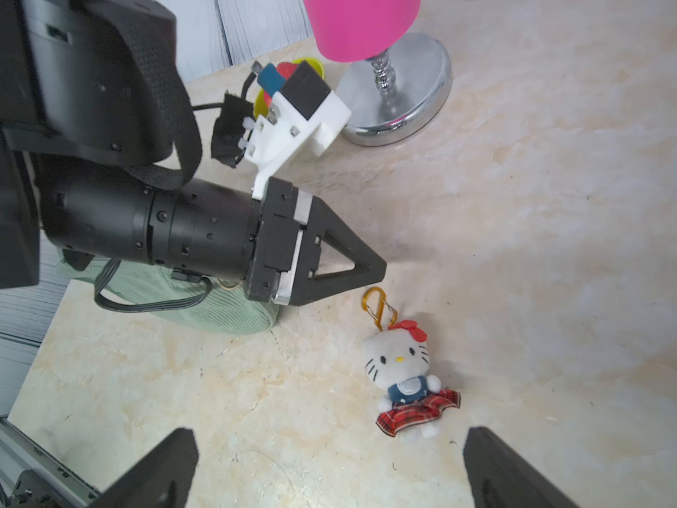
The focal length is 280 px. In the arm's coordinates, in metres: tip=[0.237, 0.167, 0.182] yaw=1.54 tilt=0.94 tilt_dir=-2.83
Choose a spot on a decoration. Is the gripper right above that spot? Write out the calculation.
Decoration: pixel (405, 374)
Where the gripper would land: (409, 413)
Gap right in the image ~ 0.000 m
Gap up in the image ~ 0.025 m
Image right, in the arm's axes = (cos(yaw), sin(yaw)) = (cos(1.54), sin(1.54)) = (0.031, 1.000)
Image up, in the arm's axes = (-sin(yaw), cos(yaw)) = (-1.000, 0.031)
Move = gap right * image right + gap up * image up = 0.000 * (0.031, 1.000) + 0.025 * (-1.000, 0.031) = (-0.025, 0.001) m
Target = tip + move = (0.237, 0.167) + (-0.025, 0.001) = (0.212, 0.168) m
Distance to move = sqrt((-0.025)**2 + 0.001**2) = 0.025 m
Lined up (within 0.02 m)? 0.025 >= 0.02, so no
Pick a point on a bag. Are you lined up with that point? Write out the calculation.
Bag: pixel (224, 316)
Where the gripper would land: (409, 413)
Gap right in the image ~ -0.175 m
Gap up in the image ~ 0.081 m
Image right, in the arm's axes = (cos(yaw), sin(yaw)) = (cos(1.54), sin(1.54)) = (0.031, 1.000)
Image up, in the arm's axes = (-sin(yaw), cos(yaw)) = (-1.000, 0.031)
Move = gap right * image right + gap up * image up = -0.175 * (0.031, 1.000) + 0.081 * (-1.000, 0.031) = (-0.086, -0.172) m
Target = tip + move = (0.237, 0.167) + (-0.086, -0.172) = (0.151, -0.005) m
Distance to move = sqrt((-0.086)**2 + (-0.172)**2) = 0.192 m
Lined up (within 0.02 m)? 0.192 >= 0.02, so no
